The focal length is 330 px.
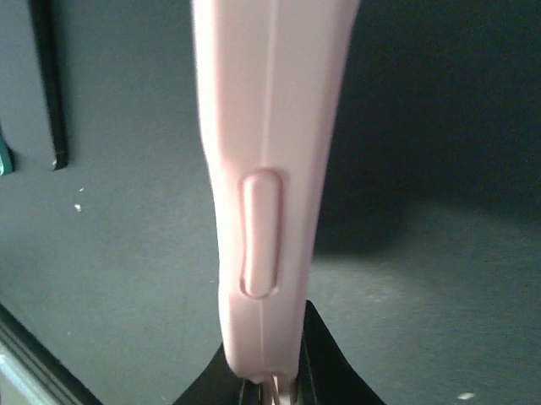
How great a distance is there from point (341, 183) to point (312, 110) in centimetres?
8.6

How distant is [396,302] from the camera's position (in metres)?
0.12

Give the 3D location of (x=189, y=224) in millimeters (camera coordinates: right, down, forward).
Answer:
(-41, 11, 175)

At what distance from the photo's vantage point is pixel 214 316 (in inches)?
7.46

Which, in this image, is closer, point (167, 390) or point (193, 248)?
point (193, 248)

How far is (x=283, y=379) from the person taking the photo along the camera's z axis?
62 millimetres

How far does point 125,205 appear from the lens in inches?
7.89

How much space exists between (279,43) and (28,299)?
16.88 inches

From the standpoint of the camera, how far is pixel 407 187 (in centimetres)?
11.0

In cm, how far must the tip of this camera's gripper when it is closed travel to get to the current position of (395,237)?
5.3

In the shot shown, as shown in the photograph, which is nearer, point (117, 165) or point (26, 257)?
point (117, 165)

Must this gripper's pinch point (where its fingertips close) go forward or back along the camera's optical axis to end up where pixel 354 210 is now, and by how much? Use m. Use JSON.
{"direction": "forward", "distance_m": 0.027}

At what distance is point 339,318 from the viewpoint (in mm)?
142

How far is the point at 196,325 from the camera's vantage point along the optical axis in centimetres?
20.2

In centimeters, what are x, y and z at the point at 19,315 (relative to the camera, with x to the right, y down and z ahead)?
(-29.4, 13.3, 38.8)

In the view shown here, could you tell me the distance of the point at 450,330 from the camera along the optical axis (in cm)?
11.8

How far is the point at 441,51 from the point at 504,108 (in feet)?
0.08

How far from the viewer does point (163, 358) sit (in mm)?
237

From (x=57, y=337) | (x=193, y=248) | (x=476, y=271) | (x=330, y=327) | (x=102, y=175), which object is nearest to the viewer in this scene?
(x=476, y=271)

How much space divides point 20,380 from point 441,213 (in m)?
0.60

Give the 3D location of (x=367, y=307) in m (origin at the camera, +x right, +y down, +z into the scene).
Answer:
(0.040, 0.042, 0.133)

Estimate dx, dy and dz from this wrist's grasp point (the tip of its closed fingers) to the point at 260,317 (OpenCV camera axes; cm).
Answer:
(-0.4, -1.5, -4.2)

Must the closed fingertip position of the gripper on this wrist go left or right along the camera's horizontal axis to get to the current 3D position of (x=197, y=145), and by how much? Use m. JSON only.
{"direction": "left", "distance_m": 0.035}

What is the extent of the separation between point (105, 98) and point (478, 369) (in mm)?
211

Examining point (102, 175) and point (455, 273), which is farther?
point (102, 175)

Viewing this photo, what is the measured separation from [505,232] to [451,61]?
2.12 inches

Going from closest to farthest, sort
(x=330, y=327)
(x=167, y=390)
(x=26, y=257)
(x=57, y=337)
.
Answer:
(x=330, y=327) < (x=167, y=390) < (x=26, y=257) < (x=57, y=337)
